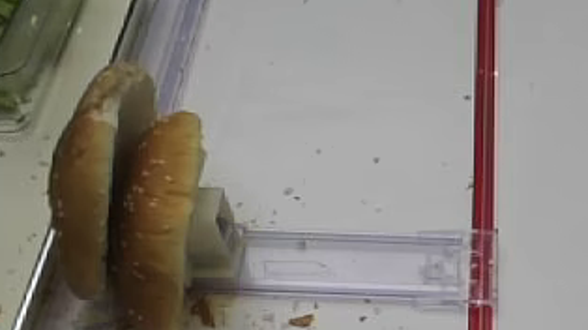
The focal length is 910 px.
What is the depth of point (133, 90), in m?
0.351
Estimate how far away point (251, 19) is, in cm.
51.2
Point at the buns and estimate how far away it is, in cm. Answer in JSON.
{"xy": [126, 225], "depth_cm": 33.5}
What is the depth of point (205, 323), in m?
0.394
